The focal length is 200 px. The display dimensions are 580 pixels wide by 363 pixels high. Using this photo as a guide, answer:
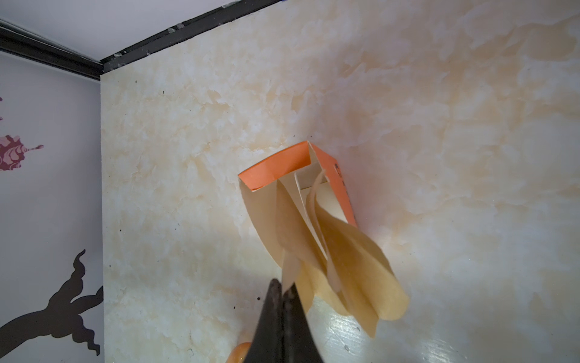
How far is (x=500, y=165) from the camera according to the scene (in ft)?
0.54

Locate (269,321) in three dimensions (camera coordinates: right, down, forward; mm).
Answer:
(-4, 46, 67)

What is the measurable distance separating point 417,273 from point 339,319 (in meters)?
0.09

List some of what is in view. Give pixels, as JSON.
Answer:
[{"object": "coffee filter", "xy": [293, 242]}]

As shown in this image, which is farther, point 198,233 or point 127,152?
point 127,152

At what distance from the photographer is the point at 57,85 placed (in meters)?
0.44

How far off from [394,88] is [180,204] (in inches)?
13.19

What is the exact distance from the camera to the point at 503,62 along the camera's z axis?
0.530 ft

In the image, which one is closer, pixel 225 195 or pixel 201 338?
pixel 225 195

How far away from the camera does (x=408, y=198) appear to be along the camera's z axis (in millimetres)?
192

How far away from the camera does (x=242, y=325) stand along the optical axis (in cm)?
28.4

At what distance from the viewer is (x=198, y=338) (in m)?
0.32

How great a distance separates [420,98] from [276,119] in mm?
151

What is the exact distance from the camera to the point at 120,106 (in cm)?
41.7

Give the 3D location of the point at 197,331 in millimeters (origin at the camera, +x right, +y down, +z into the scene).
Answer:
(-134, 239, 325)

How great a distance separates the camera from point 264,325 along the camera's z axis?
0.07m

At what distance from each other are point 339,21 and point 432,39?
9.1 centimetres

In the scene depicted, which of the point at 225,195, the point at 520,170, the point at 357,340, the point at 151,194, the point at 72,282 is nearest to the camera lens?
the point at 520,170
